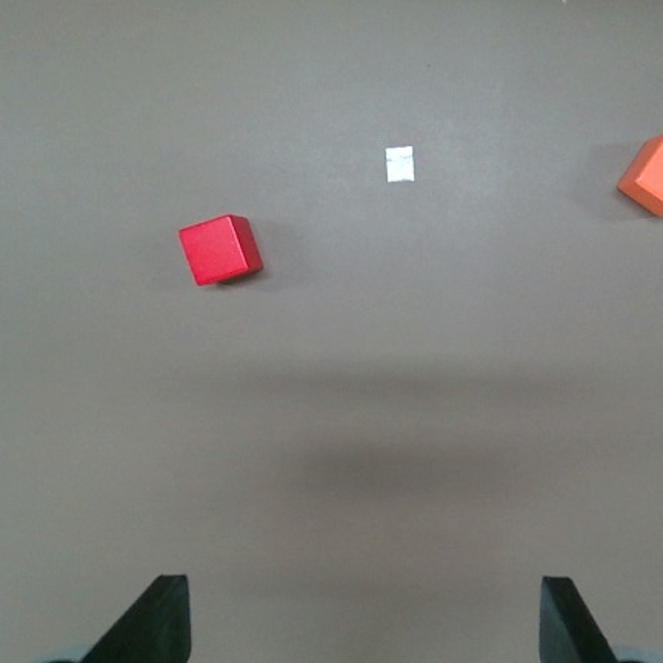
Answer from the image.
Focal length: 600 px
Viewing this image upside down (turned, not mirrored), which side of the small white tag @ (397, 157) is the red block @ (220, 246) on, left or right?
right
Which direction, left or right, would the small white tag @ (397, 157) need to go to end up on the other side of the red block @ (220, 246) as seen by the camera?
left
